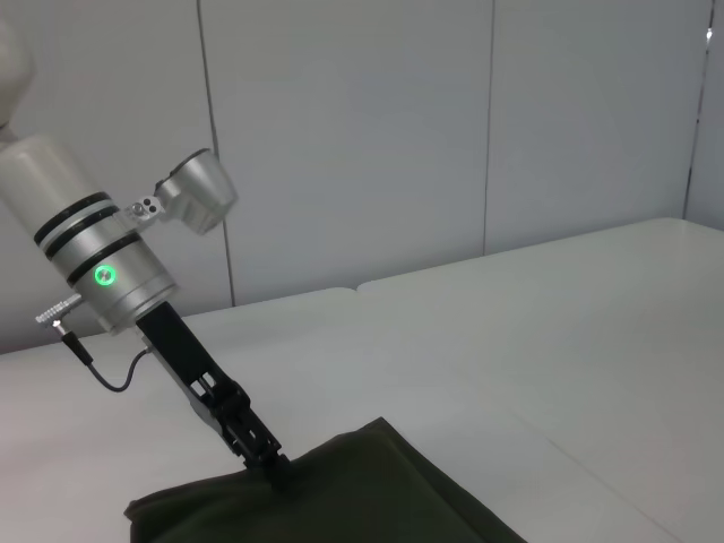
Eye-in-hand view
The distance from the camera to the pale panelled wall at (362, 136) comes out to 0.866 m.
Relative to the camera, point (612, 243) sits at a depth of 1.025 m.
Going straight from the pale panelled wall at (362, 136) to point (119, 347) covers 0.384 m.
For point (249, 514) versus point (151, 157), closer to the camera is point (249, 514).
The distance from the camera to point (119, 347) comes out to 0.759 m.
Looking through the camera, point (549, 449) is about 0.559 m away.
